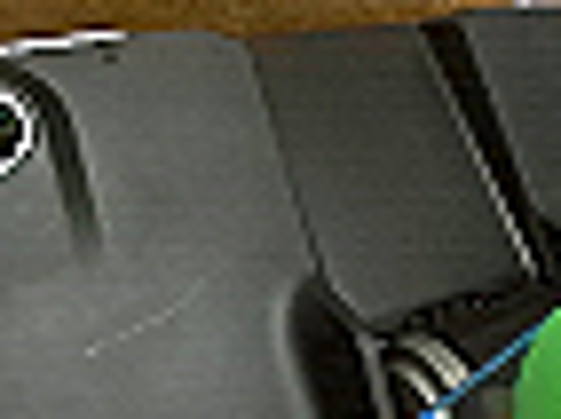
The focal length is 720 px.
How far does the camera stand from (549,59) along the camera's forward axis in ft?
1.985

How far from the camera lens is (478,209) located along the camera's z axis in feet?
1.860

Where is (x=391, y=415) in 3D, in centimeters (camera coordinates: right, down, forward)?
(6.3, 11.5, 40.3)

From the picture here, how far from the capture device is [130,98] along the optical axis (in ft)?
1.586

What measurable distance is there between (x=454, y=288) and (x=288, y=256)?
0.142 m

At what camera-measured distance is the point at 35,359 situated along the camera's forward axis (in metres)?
0.431

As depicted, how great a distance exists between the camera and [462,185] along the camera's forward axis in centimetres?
57.3

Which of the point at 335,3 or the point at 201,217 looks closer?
the point at 201,217

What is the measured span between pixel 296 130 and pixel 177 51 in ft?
0.346

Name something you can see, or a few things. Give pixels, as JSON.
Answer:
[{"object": "thin blue cable", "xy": [470, 383]}]

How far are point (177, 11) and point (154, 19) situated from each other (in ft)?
0.081

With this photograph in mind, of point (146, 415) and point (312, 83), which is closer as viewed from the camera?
point (146, 415)

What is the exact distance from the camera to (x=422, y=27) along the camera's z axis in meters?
0.632

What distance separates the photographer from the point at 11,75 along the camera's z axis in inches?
18.27

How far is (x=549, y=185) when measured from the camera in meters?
0.559

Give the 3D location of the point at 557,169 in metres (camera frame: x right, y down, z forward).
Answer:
(0.229, -0.032, 0.567)

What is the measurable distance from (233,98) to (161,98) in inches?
1.80

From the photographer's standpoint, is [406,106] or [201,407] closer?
[201,407]
